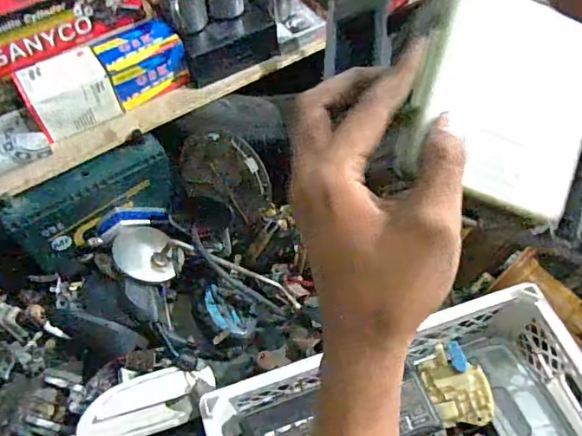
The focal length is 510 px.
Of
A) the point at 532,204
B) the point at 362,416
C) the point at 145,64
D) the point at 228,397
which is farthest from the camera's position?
the point at 145,64

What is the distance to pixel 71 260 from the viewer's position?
2.472 ft

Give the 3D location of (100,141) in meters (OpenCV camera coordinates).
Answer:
(-0.268, -0.105, 0.729)

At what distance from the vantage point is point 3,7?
65.2 centimetres

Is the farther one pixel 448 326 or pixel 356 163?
pixel 448 326

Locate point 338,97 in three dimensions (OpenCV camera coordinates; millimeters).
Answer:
(25, -62, 271)

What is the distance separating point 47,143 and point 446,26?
2.005 feet

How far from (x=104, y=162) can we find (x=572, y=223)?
0.625 meters

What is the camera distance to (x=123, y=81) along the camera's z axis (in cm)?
71.9

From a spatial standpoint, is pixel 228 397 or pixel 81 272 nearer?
pixel 228 397

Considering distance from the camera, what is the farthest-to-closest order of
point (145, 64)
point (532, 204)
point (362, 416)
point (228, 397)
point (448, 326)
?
point (145, 64) → point (448, 326) → point (228, 397) → point (532, 204) → point (362, 416)

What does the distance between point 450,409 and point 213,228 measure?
0.414 metres

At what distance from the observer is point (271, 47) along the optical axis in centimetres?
81.3

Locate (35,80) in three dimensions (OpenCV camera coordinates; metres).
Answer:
(-0.336, -0.179, 0.692)

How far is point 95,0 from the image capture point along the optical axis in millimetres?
699

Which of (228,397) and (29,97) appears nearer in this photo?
(228,397)

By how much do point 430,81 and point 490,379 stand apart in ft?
1.687

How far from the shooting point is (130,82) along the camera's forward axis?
2.386 ft

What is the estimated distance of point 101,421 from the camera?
62.2 cm

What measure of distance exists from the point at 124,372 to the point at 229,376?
0.148 metres

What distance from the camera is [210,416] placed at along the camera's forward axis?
564mm

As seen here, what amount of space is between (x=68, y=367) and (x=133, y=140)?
329 millimetres

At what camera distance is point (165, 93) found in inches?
30.18
